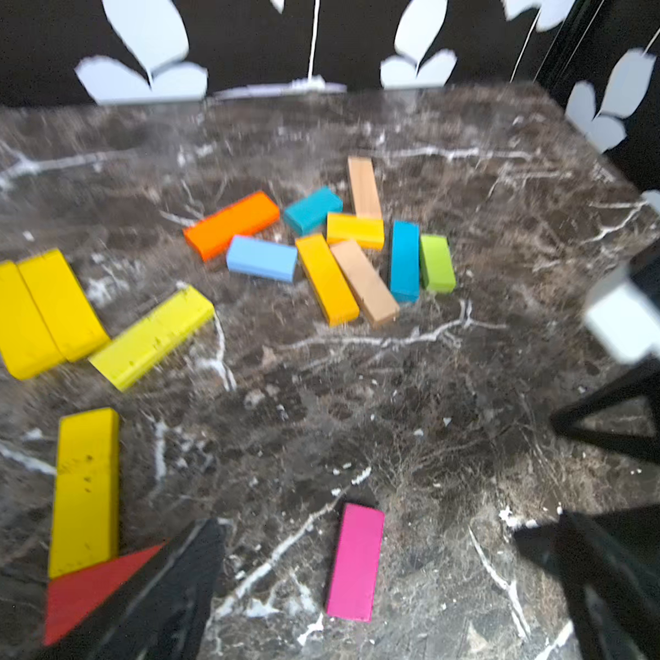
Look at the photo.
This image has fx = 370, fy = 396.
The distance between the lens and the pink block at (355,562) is 24.4 centimeters.
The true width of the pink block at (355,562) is 2.9 centimeters.
